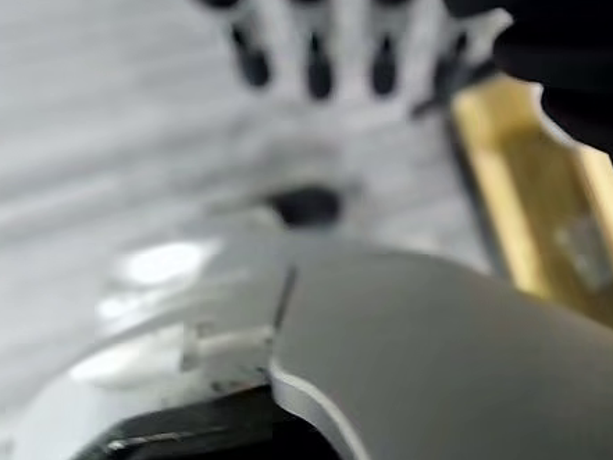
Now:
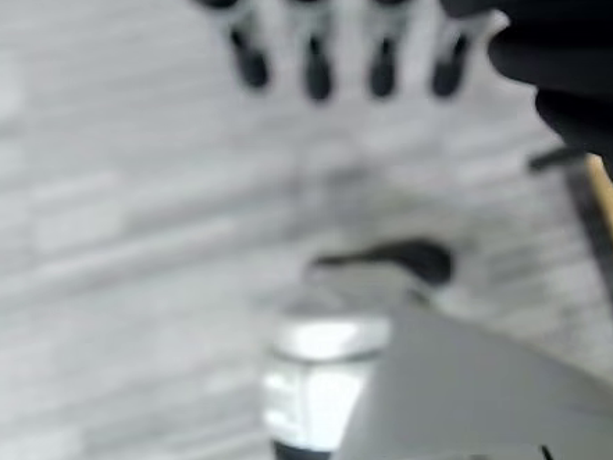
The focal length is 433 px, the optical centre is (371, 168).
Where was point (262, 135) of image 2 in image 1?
[140, 90]
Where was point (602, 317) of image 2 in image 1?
[473, 243]
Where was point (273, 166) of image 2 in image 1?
[154, 121]
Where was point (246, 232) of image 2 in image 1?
[130, 189]
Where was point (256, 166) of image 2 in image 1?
[136, 122]
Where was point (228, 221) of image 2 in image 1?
[109, 179]
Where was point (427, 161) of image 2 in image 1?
[314, 112]
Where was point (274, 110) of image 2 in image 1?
[152, 64]
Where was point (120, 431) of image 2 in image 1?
[9, 392]
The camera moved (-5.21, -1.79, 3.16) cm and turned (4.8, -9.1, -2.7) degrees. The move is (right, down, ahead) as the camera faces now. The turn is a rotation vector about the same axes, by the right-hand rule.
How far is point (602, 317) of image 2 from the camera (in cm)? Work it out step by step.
Same point in image 1: (473, 243)
Lens distortion: small
Without the rotation = (473, 243) rotated by (-4.8, 9.1, 2.7) degrees = (547, 293)
Parallax in x = 547 - 602 = -55 px
Pixels from centre = 547 - 371 = 176 px
Depth = (focal length * move right - pixels from centre * move ahead) / parallax = (433 * (-5.21) - 176 * 3.16) / (-55) = (-2255.93 - 556.16) / (-55) = -2812.09 / (-55) = 51.1 cm
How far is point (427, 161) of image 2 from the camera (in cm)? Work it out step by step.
Same point in image 1: (314, 112)
Lens distortion: small
Without the rotation = (314, 112) rotated by (-4.8, 9.1, 2.7) degrees = (385, 148)
Parallax in x = 385 - 427 = -42 px
Pixels from centre = 385 - 371 = 14 px
Depth = (focal length * move right - pixels from centre * move ahead) / parallax = (433 * (-5.21) - 14 * 3.16) / (-42) = (-2255.93 - 44.24) / (-42) = -2300.17 / (-42) = 54.8 cm
